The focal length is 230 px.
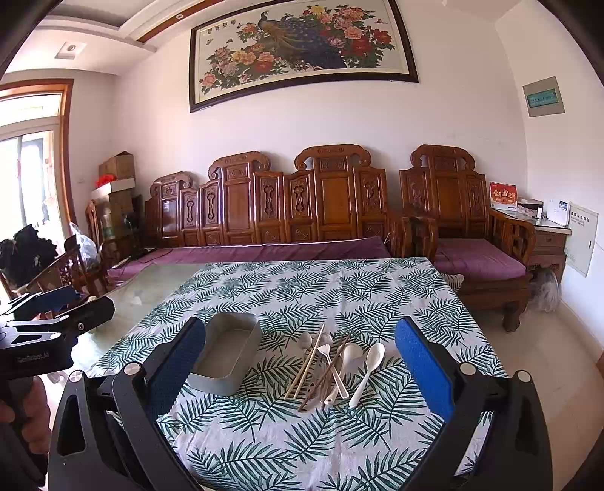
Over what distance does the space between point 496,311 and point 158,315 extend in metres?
1.575

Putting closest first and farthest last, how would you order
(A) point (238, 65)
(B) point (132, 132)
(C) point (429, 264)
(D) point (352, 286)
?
(D) point (352, 286), (C) point (429, 264), (A) point (238, 65), (B) point (132, 132)

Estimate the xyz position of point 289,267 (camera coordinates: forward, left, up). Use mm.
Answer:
(894, 42, -48)

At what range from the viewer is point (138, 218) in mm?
1806

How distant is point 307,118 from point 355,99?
0.371 metres

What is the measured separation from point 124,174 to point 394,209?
7.868 feet

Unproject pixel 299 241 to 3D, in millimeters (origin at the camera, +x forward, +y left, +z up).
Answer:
(1574, 7, 94)

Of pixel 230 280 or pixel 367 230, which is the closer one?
pixel 230 280

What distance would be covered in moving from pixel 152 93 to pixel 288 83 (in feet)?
4.605

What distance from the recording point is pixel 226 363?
438 millimetres

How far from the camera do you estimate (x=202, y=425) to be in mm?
288

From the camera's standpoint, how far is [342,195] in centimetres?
148.2

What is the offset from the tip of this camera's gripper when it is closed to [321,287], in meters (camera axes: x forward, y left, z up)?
(0.600, -0.064, -0.065)

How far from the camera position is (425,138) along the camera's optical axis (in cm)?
130.3

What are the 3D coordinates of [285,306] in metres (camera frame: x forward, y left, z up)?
(0.638, 0.043, -0.144)

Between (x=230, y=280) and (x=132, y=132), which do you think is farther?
(x=132, y=132)

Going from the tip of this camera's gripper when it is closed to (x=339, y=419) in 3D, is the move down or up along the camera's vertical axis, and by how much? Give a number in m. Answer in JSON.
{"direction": "down", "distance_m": 0.225}

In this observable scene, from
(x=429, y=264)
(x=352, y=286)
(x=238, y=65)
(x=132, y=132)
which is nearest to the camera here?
(x=352, y=286)

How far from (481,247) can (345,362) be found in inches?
48.89

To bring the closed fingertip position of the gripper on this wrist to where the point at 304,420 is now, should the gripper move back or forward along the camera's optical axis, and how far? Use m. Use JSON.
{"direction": "forward", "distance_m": 0.176}

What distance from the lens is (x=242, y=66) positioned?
1.321m

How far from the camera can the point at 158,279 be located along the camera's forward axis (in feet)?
2.928

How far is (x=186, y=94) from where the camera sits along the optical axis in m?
1.477

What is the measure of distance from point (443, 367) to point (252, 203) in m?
1.645

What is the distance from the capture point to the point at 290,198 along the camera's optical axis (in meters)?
1.558

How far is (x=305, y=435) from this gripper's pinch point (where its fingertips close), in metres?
0.280

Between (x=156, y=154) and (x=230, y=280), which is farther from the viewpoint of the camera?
(x=156, y=154)
